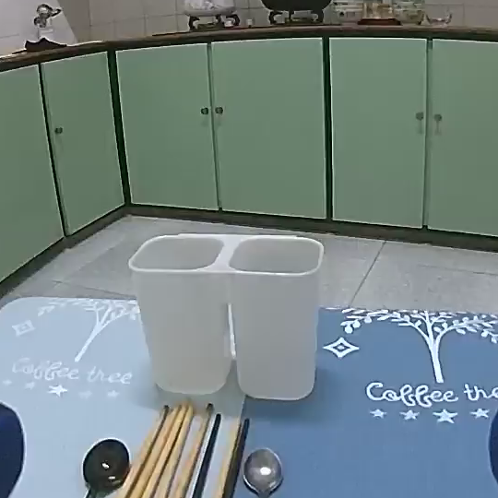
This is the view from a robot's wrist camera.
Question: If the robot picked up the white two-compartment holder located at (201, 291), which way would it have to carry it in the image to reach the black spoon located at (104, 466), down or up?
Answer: Down.

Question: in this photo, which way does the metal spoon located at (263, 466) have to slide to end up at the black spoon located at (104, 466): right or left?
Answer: Left.

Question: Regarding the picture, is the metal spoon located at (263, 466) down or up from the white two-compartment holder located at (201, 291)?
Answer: Down.

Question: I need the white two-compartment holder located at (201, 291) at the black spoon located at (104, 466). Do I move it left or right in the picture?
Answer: Left.

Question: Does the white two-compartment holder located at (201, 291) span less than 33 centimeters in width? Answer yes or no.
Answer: Yes.

